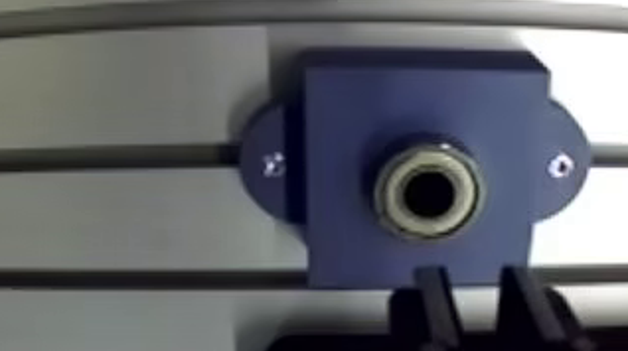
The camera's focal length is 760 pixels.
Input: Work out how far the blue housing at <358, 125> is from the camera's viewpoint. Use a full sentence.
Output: In camera coordinates, the blue housing at <358, 125> has a depth of 22.9 cm.
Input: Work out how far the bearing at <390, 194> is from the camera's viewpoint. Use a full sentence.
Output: In camera coordinates, the bearing at <390, 194> has a depth of 22.6 cm.
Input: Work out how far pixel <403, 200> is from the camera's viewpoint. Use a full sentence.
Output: In camera coordinates, pixel <403, 200> has a depth of 22.9 cm.
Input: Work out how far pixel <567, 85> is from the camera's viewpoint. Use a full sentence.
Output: In camera coordinates, pixel <567, 85> has a depth of 24.7 cm.
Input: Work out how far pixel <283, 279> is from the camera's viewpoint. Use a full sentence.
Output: In camera coordinates, pixel <283, 279> has a depth of 28.4 cm.
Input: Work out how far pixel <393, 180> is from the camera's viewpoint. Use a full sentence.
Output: In camera coordinates, pixel <393, 180> has a depth of 22.5 cm.
